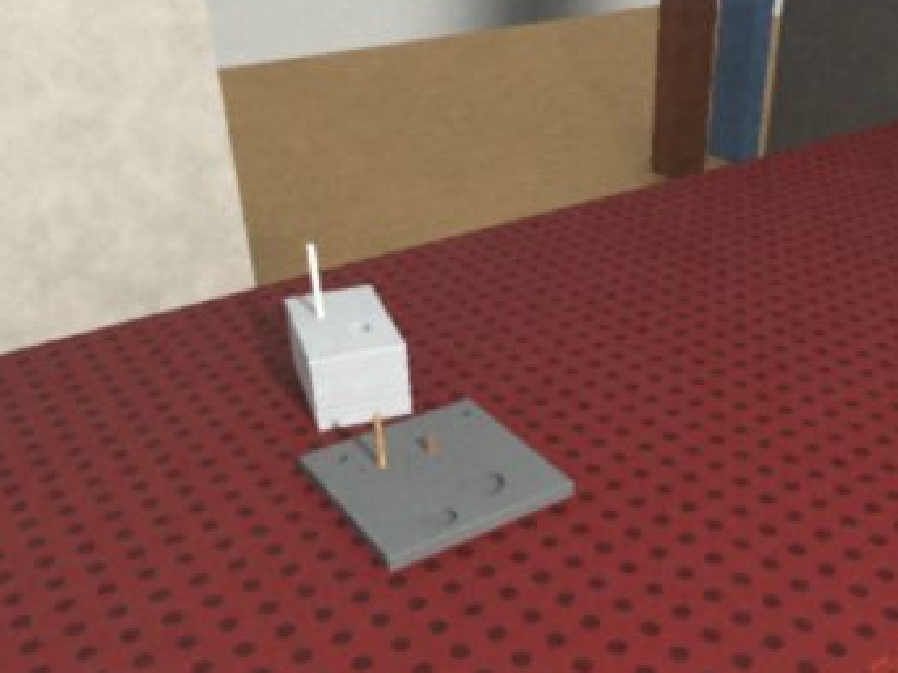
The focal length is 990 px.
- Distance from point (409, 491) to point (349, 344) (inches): 5
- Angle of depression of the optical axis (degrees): 27
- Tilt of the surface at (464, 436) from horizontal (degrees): 0
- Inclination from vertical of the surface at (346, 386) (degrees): 0
